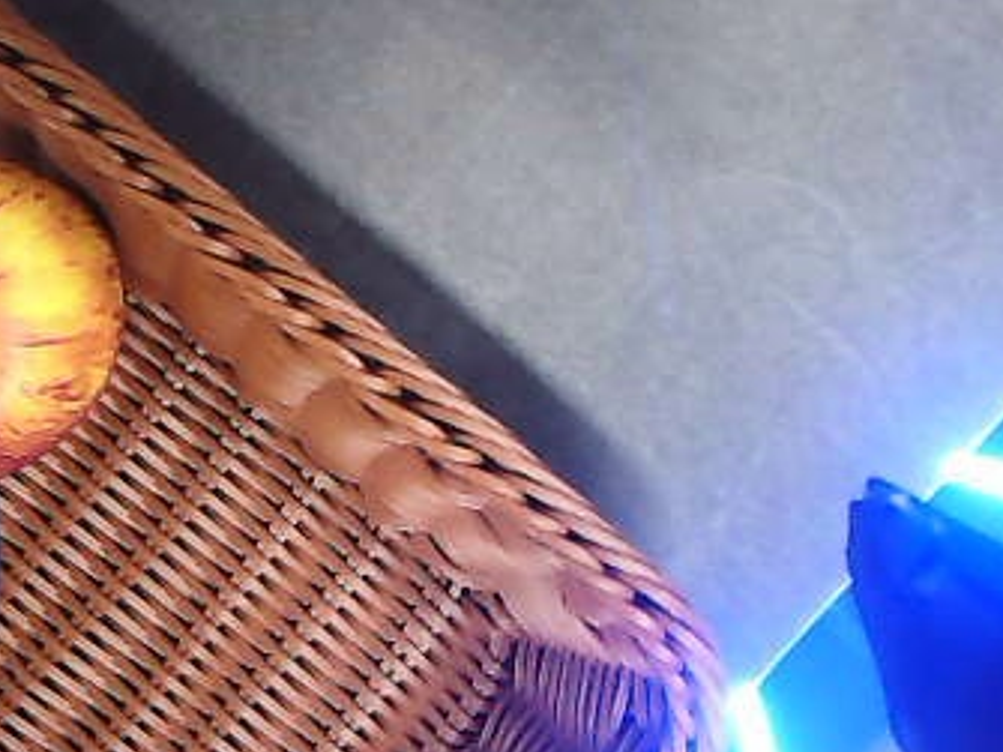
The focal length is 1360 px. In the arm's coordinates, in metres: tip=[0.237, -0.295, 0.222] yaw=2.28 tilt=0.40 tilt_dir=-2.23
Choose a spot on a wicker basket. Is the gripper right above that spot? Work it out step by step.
Wicker basket: at (348, 402)
Going straight down, the gripper lands at: (496, 408)
Error right in the image ≈ -0.033 m
Error up in the image ≈ 0.000 m
Image right, in the arm's axes = (cos(yaw), sin(yaw)) = (cos(2.28), sin(2.28)) = (-0.651, 0.759)
Image up, in the arm's axes = (-sin(yaw), cos(yaw)) = (-0.759, -0.651)
Move = error right × image right + error up × image up = -0.033 × (-0.651, 0.759) + 0.000 × (-0.759, -0.651) = (0.021, -0.025) m
Target = tip + move = (0.237, -0.295) + (0.021, -0.025) = (0.258, -0.320) m
Length of the move = √(0.021² + (-0.025)²) = 0.033 m
Lined up (within 0.02 m)? 0.033 ≥ 0.02, so no
